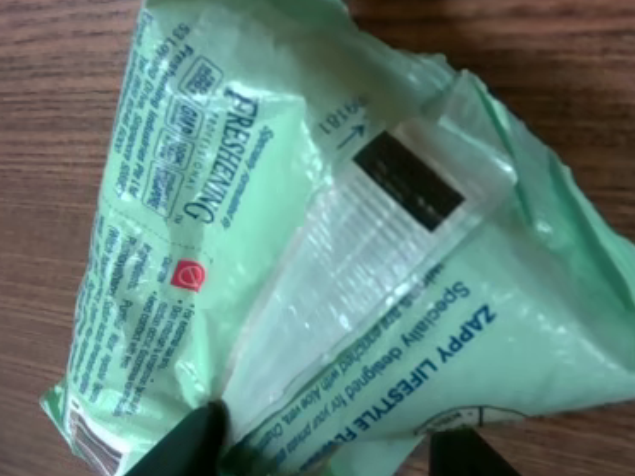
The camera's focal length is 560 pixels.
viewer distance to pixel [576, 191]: 8 centimetres.
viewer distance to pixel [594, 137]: 8 centimetres.
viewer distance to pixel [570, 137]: 8 centimetres.
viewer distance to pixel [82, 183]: 12 centimetres.
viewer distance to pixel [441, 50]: 8 centimetres.
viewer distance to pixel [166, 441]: 8 centimetres.
